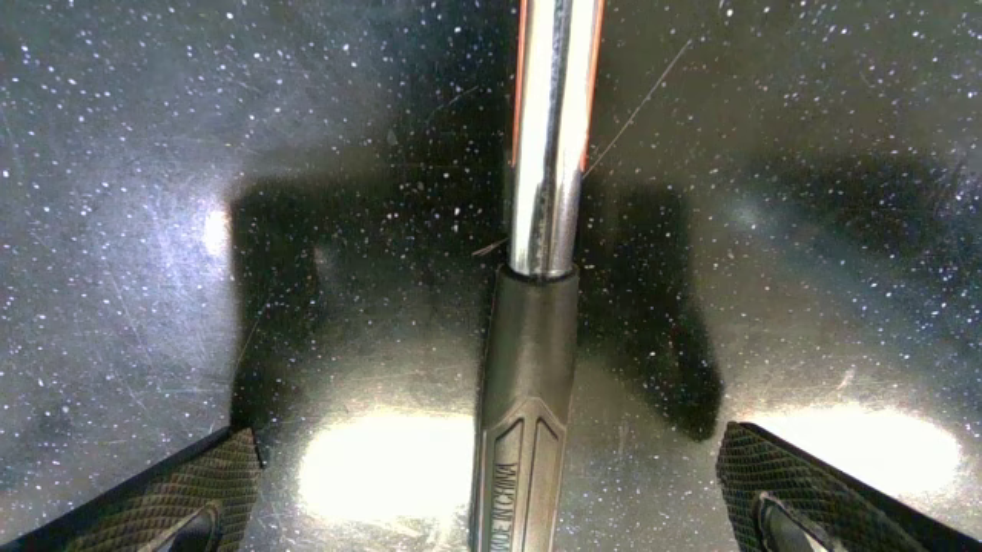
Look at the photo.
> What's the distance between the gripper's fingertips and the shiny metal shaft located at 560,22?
approximately 0.073 metres
